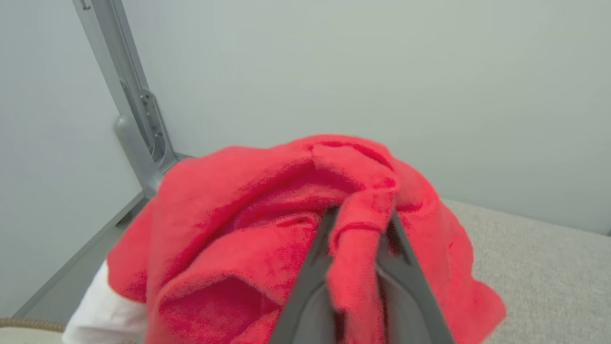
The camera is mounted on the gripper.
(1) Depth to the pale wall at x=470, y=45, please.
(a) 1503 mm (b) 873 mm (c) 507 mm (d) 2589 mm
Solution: c
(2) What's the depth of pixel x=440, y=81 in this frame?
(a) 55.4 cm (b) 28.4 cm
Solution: a
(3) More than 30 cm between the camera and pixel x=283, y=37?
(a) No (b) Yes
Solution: b
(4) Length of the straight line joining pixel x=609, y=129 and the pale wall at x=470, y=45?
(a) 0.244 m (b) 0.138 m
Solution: a
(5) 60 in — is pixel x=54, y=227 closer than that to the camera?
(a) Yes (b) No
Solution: a
